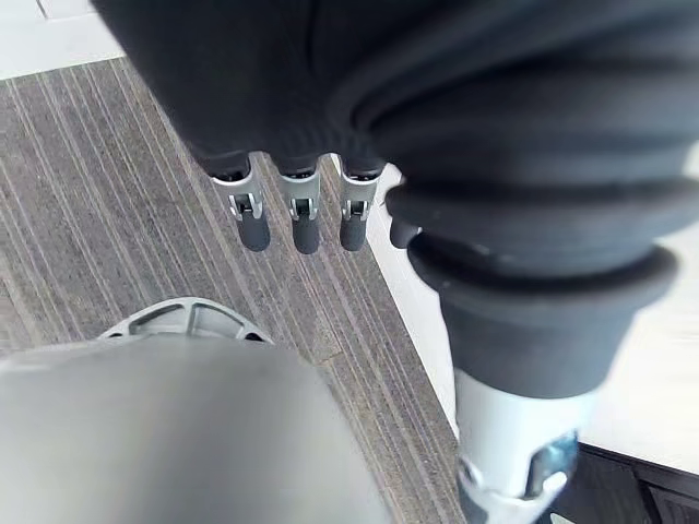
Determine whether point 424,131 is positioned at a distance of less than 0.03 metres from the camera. no
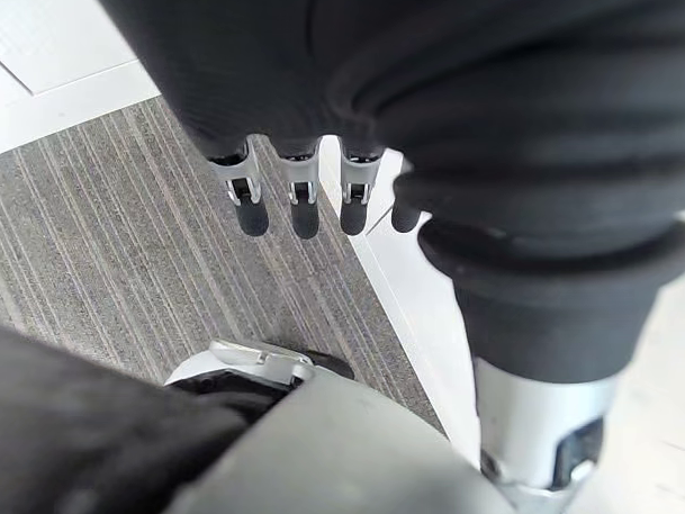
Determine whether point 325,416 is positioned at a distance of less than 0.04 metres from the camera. no
